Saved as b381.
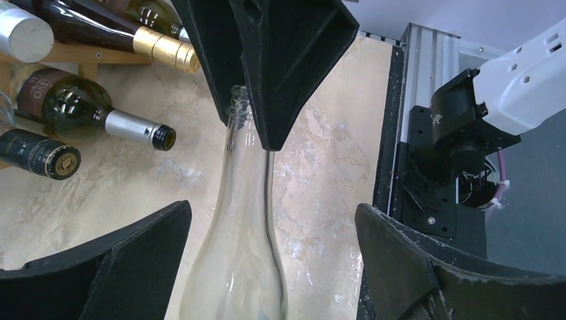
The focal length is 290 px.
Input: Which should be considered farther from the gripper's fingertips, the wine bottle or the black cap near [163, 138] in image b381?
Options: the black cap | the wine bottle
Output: the wine bottle
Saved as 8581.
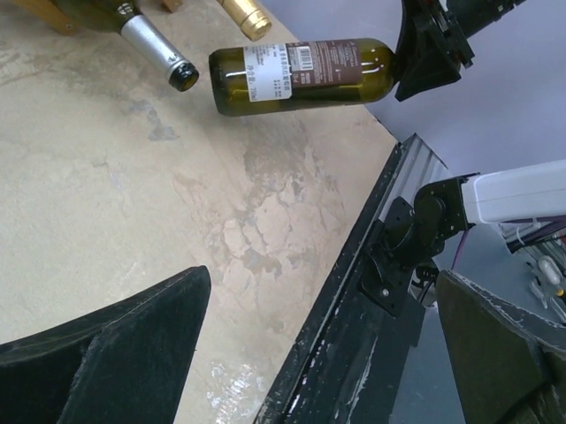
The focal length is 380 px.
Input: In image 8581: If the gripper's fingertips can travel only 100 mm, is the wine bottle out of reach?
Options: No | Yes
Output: Yes
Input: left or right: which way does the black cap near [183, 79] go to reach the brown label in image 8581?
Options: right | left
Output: right
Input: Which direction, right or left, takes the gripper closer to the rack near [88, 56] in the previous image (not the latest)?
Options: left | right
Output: left
